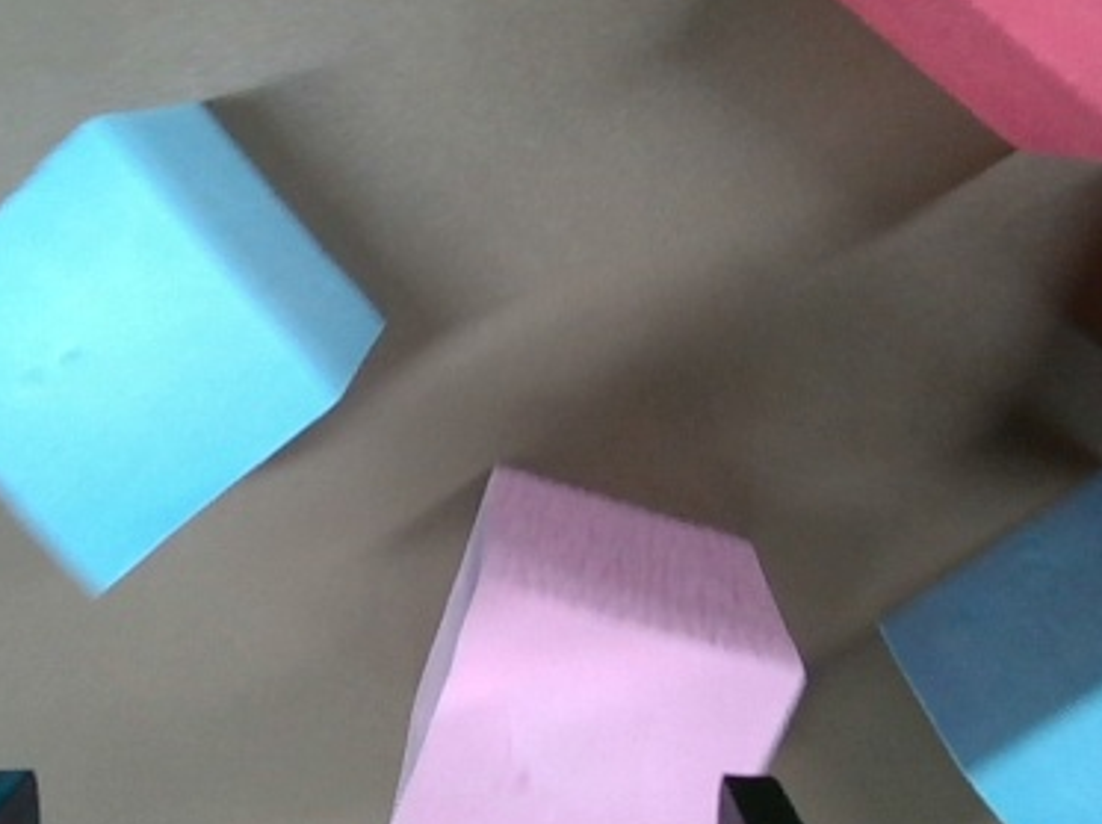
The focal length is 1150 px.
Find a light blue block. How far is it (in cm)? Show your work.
Position in the image: (140, 326)
Endpoints: (7, 205), (256, 465)
Span in the image = √((256 − 7)² + (465 − 205)²) = 360 px
Actual span ≈ 5.9 cm
Depth = focal length × actual span / span in the image = 1150 × 5.9 / 360 = 18.8 cm
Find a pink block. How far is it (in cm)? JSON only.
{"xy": [613, 665], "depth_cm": 20.2}
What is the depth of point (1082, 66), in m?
0.166
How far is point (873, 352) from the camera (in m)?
0.240
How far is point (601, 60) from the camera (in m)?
0.228
